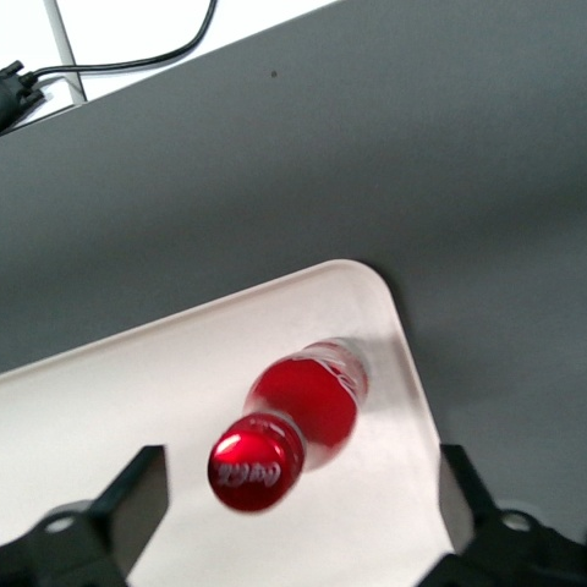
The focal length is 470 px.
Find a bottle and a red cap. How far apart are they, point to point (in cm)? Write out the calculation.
Bottle: pixel (295, 424), depth ≈ 16.3 cm
Red cap: pixel (254, 464), depth ≈ 14.6 cm
Difference in the image plane ≈ 1.4 cm
Depth difference = 16.3 − 14.6 = 1.7 cm
Straight-line distance = √(difference in the image plane² + depth difference²) = √(1.4² + 1.7²) = 2.2 cm
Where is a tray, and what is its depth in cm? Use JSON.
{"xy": [32, 439], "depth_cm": 34.1}
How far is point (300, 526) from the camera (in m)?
0.318
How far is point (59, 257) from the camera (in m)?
0.342
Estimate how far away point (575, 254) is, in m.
0.305
